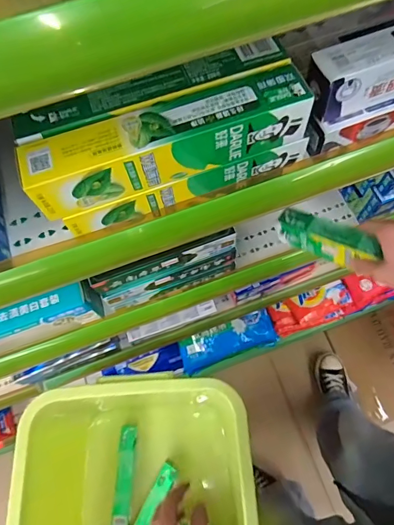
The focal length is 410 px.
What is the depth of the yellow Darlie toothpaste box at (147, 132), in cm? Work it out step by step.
Opposite edges: (23, 188), (313, 95)
Physical size ≈ 25.6 cm
Size in the image = √((313 - 23)² + (188 - 95)²) = 305 px
Distance from the camera = focal length · physical size / size in the image = 410 · 25.6 / 305 = 34.4 cm
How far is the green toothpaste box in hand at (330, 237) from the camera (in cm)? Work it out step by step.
Opposite edges: (280, 226), (383, 257)
Physical size ≈ 14.9 cm
Size in the image = √((383 - 280)² + (257 - 226)²) = 108 px
Distance from the camera = focal length · physical size / size in the image = 410 · 14.9 / 108 = 56.6 cm
